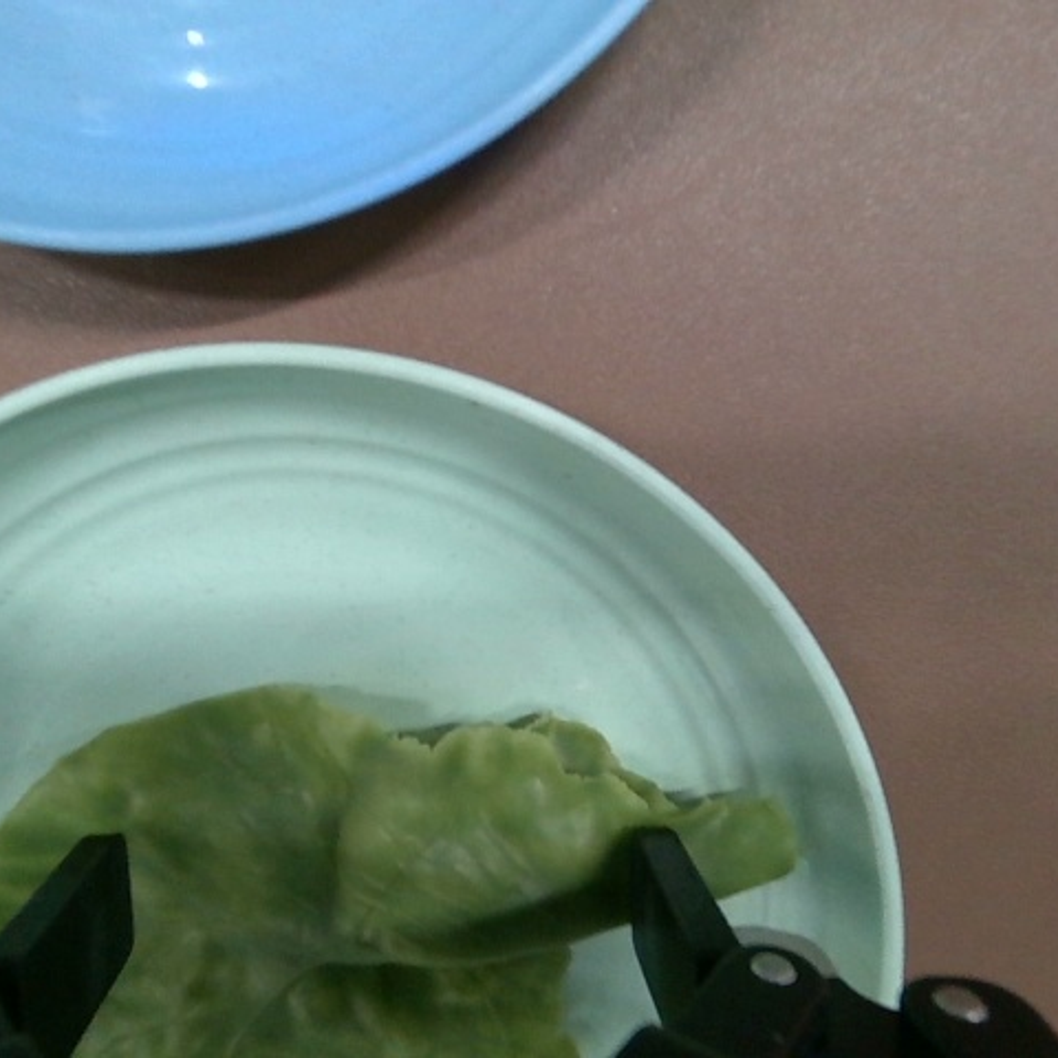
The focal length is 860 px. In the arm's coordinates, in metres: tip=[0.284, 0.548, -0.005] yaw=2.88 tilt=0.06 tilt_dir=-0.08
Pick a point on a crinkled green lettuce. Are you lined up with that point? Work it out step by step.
Crinkled green lettuce: at (369, 849)
Going straight down, the gripper lands at: (383, 843)
Gap right in the picture ≈ 0.001 m
Gap up in the picture ≈ 0.013 m
Picture right, in the arm's axes = (cos(yaw), sin(yaw)) = (cos(2.88), sin(2.88)) = (-0.966, 0.259)
Picture up, in the arm's axes = (-sin(yaw), cos(yaw)) = (-0.259, -0.966)
Move = gap right × picture right + gap up × picture up = 0.001 × (-0.966, 0.259) + 0.013 × (-0.259, -0.966) = (-0.004, -0.012) m
Goal = tip + move = (0.284, 0.548) + (-0.004, -0.012) = (0.280, 0.536) m
Length of the move = √((-0.004)² + (-0.012)²) = 0.013 m
Lined up (within 0.02 m)? 0.013 < 0.02, so yes
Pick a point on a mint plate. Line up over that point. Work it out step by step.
Mint plate: at (278, 474)
Going straight down, the gripper lands at: (383, 843)
Gap right in the picture ≈ -0.015 m
Gap up in the picture ≈ 0.072 m
Picture right, in the arm's axes = (cos(yaw), sin(yaw)) = (cos(2.88), sin(2.88)) = (-0.966, 0.259)
Picture up, in the arm's axes = (-sin(yaw), cos(yaw)) = (-0.259, -0.966)
Move = gap right × picture right + gap up × picture up = -0.015 × (-0.966, 0.259) + 0.072 × (-0.259, -0.966) = (-0.004, -0.073) m
Goal = tip + move = (0.284, 0.548) + (-0.004, -0.073) = (0.280, 0.475) m
Length of the move = √((-0.004)² + (-0.073)²) = 0.073 m
Lined up to begin with (within 0.02 m)? 0.073 ≥ 0.02, so no
